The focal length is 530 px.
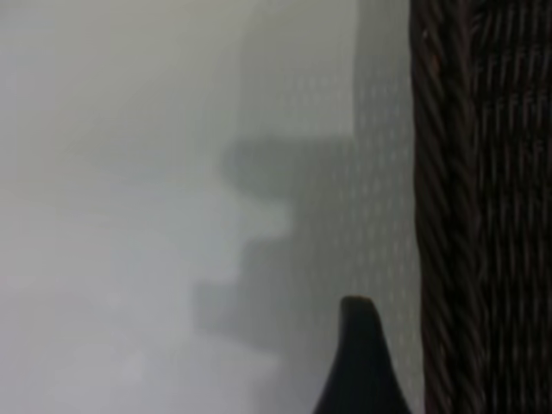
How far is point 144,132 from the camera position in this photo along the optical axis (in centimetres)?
28.3

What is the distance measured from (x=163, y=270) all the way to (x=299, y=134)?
0.10 meters

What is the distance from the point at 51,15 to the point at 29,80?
3.7 centimetres

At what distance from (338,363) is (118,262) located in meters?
0.21

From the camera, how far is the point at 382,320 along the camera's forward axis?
0.884 ft

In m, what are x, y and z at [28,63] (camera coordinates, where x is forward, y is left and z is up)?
(0.290, 0.138, 0.082)

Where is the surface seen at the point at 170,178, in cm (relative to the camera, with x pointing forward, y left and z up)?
(27.9, 5.9, 1.8)

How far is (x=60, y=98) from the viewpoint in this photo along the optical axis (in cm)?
28.8

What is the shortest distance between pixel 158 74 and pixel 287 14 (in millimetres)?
76

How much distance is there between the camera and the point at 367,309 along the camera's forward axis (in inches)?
4.51

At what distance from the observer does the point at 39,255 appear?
28.5cm

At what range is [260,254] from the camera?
0.27 meters

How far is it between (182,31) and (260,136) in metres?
0.07

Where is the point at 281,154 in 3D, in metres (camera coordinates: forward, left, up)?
(0.274, 0.000, 0.030)

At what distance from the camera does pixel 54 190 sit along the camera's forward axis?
0.935ft

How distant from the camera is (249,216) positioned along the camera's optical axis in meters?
0.28

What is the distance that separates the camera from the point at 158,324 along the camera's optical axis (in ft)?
0.92

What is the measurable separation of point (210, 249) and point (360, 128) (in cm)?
10.1
